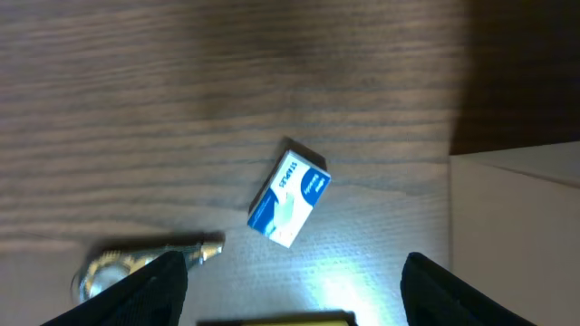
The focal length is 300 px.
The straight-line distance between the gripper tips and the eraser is three inches.
